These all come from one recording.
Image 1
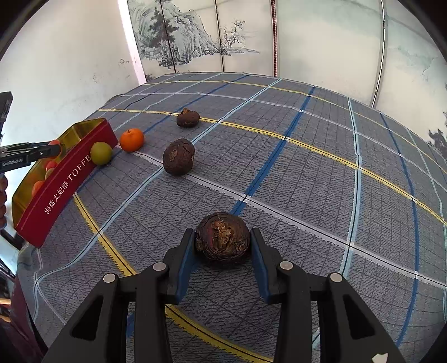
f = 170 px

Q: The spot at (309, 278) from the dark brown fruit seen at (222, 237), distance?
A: About 58 mm
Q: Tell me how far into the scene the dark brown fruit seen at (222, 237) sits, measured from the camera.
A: About 104 mm
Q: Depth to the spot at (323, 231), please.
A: About 123 mm
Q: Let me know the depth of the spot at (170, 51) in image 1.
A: About 1037 mm
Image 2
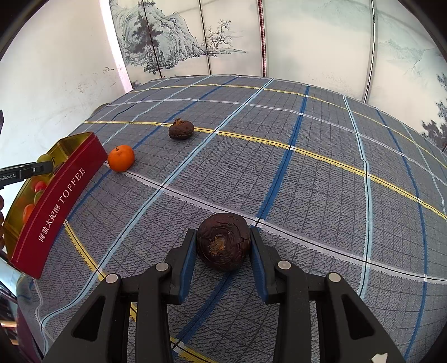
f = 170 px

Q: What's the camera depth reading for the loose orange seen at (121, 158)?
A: About 184 mm
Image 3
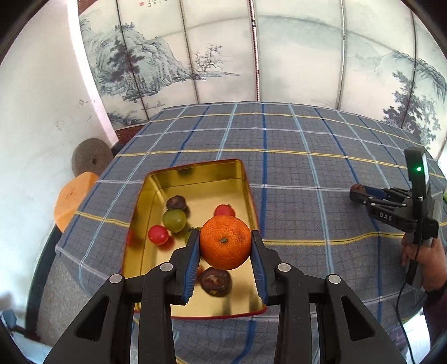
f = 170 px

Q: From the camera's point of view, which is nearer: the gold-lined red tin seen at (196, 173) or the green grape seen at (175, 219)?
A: The green grape
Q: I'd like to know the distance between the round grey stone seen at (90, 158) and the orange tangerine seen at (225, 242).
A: About 1665 mm
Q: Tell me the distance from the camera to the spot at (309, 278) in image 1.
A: About 68 mm
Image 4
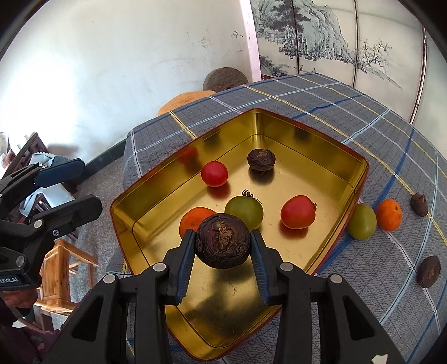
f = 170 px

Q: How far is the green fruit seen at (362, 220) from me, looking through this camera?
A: About 119 mm
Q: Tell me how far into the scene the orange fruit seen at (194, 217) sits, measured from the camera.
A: About 150 mm
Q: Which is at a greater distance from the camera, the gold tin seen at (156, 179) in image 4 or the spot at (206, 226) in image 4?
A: The gold tin seen at (156, 179) in image 4
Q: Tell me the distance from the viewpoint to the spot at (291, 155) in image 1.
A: About 186 mm
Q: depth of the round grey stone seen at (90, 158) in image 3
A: About 1195 mm
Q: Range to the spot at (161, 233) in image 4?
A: About 182 mm
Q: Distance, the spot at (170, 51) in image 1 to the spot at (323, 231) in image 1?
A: About 1585 mm
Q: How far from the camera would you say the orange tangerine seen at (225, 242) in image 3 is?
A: About 96 mm
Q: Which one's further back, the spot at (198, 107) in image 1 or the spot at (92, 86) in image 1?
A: The spot at (92, 86) in image 1
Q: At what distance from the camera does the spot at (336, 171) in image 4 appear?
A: About 184 mm
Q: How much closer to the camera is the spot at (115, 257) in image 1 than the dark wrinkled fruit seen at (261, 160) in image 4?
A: 74 mm
